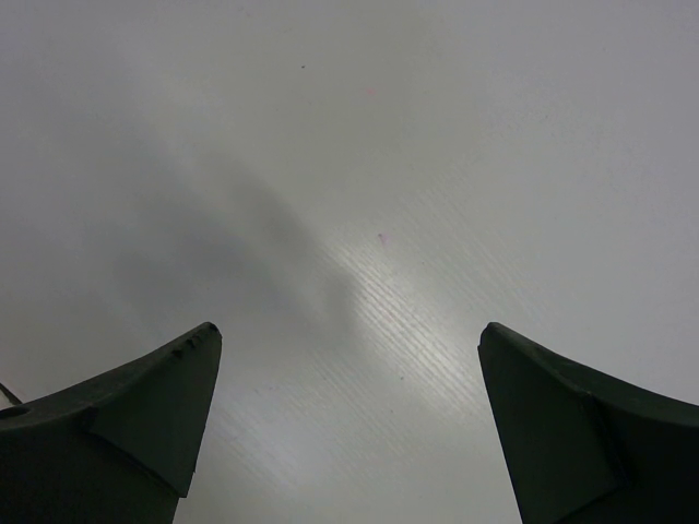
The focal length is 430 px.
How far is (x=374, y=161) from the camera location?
1.051 feet

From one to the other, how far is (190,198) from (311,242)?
9.1 centimetres

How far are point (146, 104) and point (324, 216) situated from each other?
0.485ft

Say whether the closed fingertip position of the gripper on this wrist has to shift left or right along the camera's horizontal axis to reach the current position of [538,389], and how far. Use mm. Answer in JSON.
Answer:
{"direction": "right", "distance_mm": 46}

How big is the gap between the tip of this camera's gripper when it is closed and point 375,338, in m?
0.176

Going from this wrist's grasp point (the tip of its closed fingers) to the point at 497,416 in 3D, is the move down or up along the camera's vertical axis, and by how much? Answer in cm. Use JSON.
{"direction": "down", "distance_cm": 2.4}

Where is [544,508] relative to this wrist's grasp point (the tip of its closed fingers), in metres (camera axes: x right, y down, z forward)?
(0.046, 0.034, -0.049)

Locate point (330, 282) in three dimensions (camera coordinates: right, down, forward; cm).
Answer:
(-1.8, 1.3, 31.7)

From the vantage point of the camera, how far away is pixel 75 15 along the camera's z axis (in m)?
0.293

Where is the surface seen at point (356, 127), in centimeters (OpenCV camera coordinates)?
(0.1, -10.2, 31.9)

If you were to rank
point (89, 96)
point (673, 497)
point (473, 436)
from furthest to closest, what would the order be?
1. point (473, 436)
2. point (89, 96)
3. point (673, 497)

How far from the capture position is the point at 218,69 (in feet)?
1.004

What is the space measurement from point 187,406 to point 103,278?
22.3 centimetres

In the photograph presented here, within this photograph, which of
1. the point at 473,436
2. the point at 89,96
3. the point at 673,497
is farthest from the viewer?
the point at 473,436

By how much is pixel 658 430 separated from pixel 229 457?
0.995 feet

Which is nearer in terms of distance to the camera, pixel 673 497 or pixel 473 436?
pixel 673 497

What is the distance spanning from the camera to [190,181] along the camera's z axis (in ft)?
0.998

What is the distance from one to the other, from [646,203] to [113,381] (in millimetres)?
394

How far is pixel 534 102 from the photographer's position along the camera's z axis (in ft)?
1.101

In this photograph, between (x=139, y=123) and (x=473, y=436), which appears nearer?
(x=139, y=123)

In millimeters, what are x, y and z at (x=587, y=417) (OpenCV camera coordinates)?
(44, 29, 81)

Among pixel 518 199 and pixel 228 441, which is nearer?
pixel 228 441

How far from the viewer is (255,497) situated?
0.310 m

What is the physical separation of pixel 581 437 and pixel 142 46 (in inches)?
13.61

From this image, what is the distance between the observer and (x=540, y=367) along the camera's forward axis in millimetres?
100

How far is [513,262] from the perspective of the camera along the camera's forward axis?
334mm

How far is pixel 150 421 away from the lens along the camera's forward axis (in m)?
0.096
